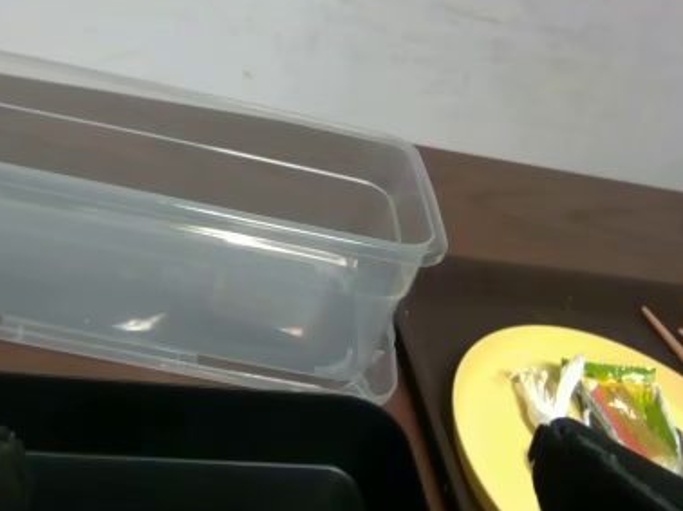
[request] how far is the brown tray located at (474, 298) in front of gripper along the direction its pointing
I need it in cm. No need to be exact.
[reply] It's 28 cm.
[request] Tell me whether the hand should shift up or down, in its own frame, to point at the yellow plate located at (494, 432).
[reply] In the end effector's frame, the vertical direction toward the yellow plate located at (494, 432) is down.
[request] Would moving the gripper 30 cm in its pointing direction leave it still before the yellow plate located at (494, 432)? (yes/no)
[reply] no
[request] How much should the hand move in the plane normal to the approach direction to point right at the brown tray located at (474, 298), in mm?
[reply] In the end effector's frame, pointing the fingers straight at the brown tray located at (474, 298) calls for a shift of 139 mm to the right and 142 mm down.
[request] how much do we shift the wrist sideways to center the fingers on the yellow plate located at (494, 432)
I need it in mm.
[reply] Looks like 117 mm to the right.
